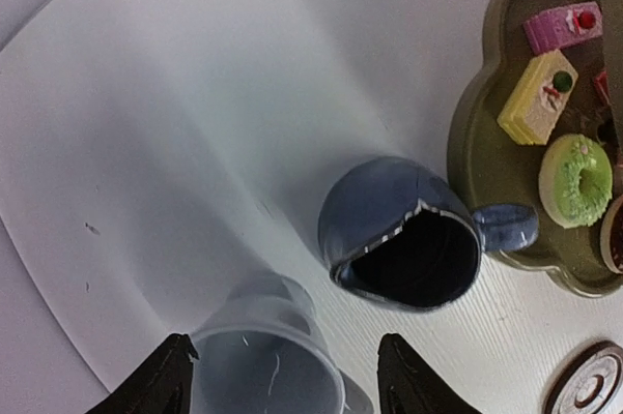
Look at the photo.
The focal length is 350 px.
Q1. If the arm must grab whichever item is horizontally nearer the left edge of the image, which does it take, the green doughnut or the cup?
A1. the cup

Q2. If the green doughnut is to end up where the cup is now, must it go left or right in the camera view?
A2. left

